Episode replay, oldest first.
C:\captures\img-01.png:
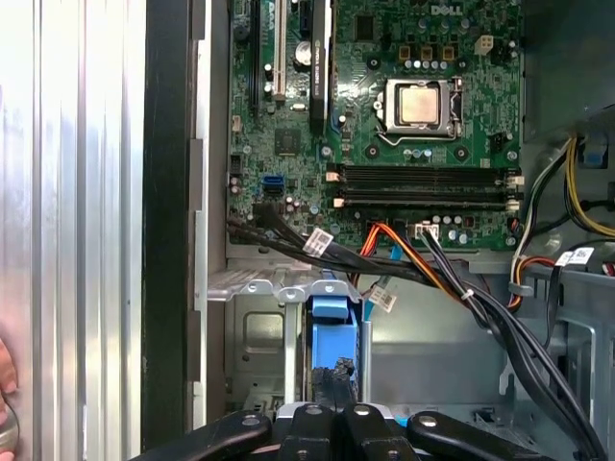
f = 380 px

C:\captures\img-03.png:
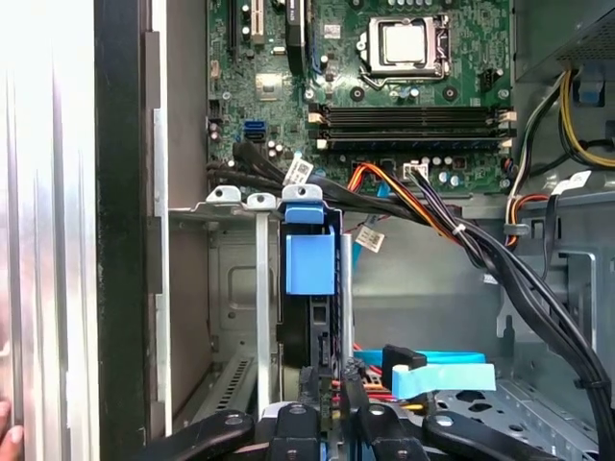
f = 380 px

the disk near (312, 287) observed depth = 16.6 centimetres
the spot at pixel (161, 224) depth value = 15.5 centimetres
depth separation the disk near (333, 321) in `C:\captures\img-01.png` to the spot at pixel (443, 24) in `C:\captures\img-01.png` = 13.3 centimetres
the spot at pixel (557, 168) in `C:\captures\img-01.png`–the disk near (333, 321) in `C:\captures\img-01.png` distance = 25.2 centimetres
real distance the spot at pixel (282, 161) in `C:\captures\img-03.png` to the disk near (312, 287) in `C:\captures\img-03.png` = 16.3 centimetres
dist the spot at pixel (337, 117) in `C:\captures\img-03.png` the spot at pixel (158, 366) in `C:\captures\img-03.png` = 21.9 centimetres
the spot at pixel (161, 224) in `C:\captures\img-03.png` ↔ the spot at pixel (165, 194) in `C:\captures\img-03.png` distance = 1.2 centimetres
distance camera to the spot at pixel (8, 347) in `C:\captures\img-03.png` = 32.4 centimetres
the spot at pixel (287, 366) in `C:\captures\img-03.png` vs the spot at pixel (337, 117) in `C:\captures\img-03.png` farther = the spot at pixel (337, 117) in `C:\captures\img-03.png`
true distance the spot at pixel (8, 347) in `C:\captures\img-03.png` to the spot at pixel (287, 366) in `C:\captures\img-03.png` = 29.5 centimetres
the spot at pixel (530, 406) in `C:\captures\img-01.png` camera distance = 30.6 centimetres
